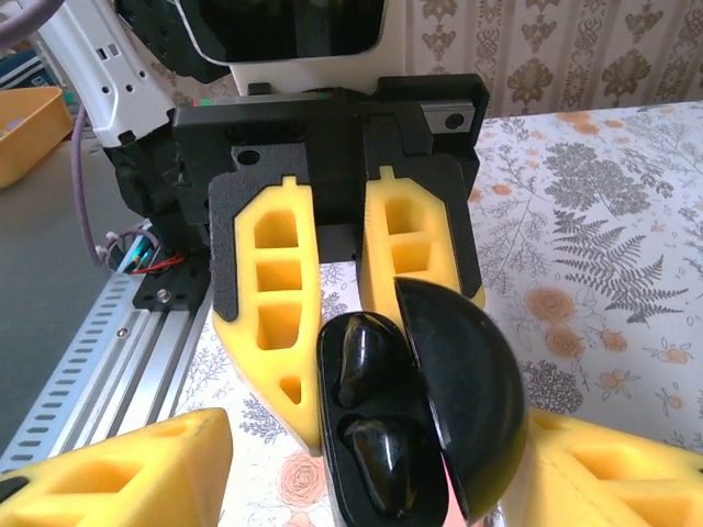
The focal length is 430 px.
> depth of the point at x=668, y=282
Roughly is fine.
38 centimetres
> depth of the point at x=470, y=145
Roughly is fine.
14 centimetres
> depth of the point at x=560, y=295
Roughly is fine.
39 centimetres
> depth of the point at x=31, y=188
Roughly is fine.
64 centimetres
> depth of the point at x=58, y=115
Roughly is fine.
72 centimetres
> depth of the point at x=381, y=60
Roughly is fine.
13 centimetres
